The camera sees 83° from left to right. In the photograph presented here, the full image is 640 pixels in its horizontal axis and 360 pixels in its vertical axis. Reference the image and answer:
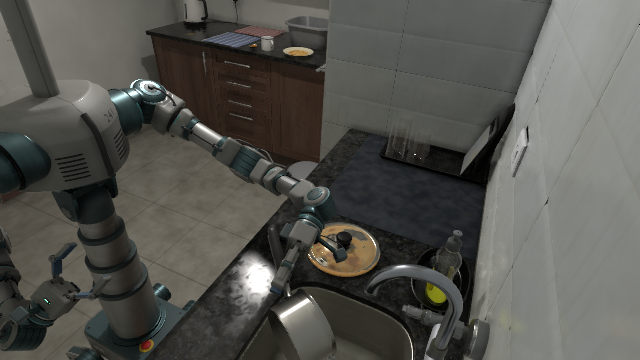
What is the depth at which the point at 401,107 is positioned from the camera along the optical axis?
1.542 metres

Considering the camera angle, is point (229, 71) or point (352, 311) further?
point (229, 71)

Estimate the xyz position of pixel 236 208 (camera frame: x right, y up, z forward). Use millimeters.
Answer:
(-573, -196, 2506)

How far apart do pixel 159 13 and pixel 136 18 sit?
0.246 metres

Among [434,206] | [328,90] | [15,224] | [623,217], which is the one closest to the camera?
[623,217]

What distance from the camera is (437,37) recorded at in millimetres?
1346

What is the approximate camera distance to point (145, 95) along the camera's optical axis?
1.001m

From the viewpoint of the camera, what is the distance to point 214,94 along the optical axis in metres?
2.795

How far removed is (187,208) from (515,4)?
84.52 inches

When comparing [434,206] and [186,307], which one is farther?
[186,307]

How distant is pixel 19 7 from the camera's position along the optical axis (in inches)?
28.20

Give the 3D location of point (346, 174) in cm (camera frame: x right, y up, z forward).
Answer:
(10.0, 2.1, 137.6)

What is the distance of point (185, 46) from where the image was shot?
267.7cm

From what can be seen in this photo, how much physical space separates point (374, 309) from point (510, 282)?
0.392 metres

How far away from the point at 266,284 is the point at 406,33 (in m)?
1.046

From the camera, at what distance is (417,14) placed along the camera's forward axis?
4.375ft

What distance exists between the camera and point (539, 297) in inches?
17.84

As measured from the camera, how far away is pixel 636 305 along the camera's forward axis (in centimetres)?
25.7

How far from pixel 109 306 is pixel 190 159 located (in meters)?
1.939

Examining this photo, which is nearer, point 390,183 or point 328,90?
point 390,183

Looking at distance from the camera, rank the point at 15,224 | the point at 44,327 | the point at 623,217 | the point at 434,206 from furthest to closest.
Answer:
the point at 15,224 → the point at 434,206 → the point at 44,327 → the point at 623,217

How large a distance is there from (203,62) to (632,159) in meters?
2.759

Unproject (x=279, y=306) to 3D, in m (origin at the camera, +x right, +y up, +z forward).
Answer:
(-0.074, -0.232, 0.670)
